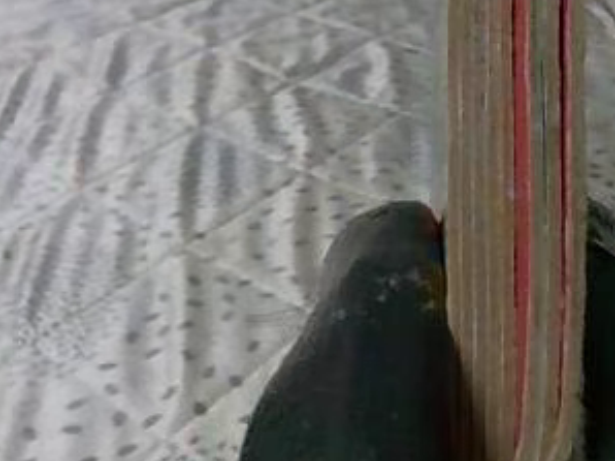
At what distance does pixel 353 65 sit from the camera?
65.1 centimetres

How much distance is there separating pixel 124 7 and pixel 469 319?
75.4 centimetres

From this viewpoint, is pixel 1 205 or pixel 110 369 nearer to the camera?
pixel 110 369

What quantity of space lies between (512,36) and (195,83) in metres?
0.60

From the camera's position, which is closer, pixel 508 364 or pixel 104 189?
pixel 508 364

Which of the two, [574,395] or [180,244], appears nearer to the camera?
[574,395]

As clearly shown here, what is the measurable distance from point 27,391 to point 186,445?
85 mm

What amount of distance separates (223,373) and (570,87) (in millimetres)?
357

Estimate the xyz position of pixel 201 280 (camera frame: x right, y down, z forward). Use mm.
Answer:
(-55, 26, 461)

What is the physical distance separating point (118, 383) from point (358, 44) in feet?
1.22

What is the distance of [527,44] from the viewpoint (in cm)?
6.4

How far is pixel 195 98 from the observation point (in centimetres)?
62.6

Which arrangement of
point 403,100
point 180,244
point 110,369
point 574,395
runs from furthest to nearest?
point 403,100, point 180,244, point 110,369, point 574,395

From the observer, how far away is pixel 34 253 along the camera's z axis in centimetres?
49.3

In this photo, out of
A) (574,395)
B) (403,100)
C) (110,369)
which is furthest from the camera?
(403,100)

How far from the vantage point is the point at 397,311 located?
6.8 cm

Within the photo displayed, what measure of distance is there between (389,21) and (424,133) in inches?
7.30

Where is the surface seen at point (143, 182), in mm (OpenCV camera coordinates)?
(-100, -30, 542)

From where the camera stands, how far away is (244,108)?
1.998 feet

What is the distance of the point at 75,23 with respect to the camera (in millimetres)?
748

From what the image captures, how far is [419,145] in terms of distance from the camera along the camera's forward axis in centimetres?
55.1

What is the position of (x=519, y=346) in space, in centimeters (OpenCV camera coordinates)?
(1.6, 0.9, 6.3)

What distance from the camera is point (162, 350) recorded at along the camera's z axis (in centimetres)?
42.2
